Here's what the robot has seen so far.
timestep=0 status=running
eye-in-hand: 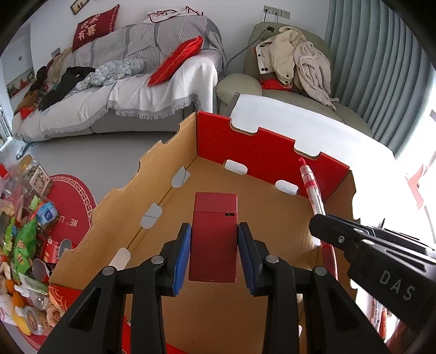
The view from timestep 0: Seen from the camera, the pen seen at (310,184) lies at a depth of 0.133 m.
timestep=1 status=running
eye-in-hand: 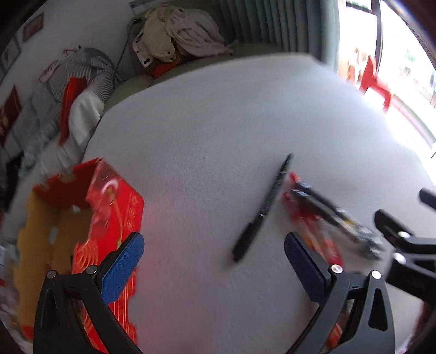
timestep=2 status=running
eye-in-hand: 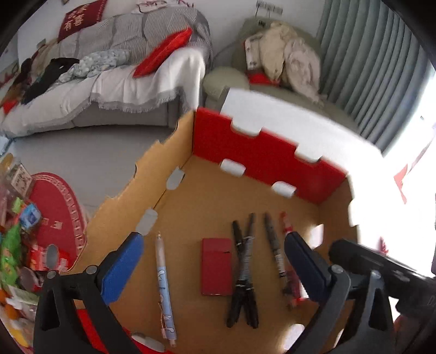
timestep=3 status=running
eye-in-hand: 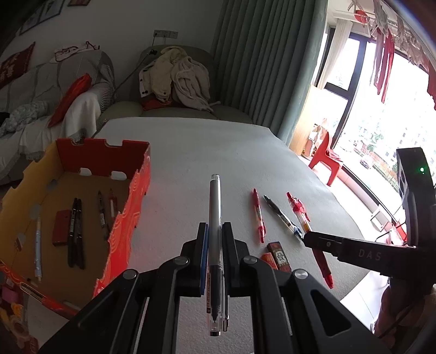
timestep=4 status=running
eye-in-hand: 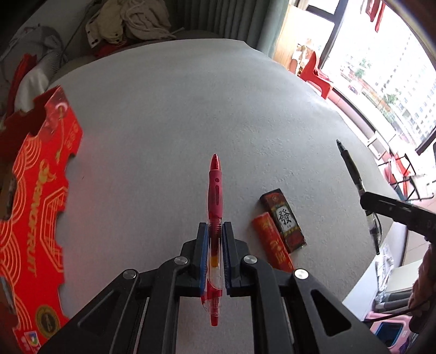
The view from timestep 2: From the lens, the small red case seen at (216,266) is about 0.171 m away.
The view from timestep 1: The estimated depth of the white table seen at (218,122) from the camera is 0.253 m.
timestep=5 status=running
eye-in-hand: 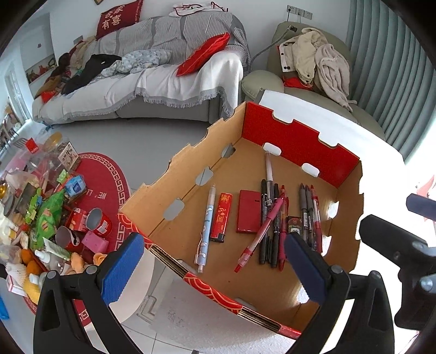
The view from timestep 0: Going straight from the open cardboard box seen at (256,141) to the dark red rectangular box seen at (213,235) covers 0.158 m.
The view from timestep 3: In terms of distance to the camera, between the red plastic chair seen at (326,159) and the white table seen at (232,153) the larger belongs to the red plastic chair.
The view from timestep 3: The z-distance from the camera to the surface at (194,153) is 0.450 m.
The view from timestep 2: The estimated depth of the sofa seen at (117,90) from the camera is 0.705 m.
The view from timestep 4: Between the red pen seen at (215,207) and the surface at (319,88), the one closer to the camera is the red pen seen at (215,207).
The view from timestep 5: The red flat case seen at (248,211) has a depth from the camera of 0.238 m.
